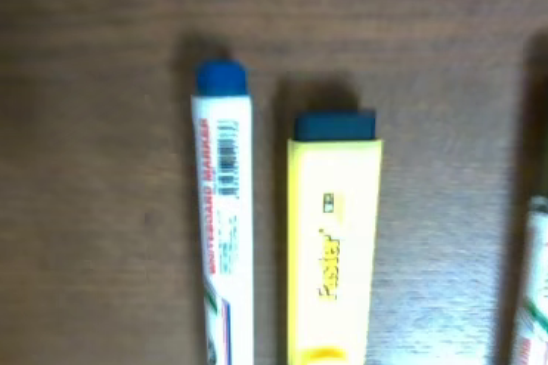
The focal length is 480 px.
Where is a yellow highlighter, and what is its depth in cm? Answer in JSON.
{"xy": [336, 148], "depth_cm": 13.0}
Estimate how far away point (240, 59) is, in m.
0.137
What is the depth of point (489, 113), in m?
0.140
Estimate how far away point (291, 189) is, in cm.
13.7
